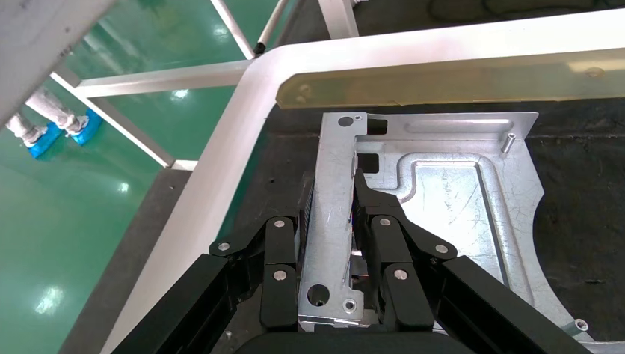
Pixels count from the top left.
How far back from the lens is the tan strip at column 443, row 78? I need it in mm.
232 mm

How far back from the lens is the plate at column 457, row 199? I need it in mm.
180 mm

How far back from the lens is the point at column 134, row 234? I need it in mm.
867 mm

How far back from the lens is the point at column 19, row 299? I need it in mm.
1300 mm

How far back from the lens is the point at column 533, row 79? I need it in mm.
210 mm

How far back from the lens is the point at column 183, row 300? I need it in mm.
87 mm

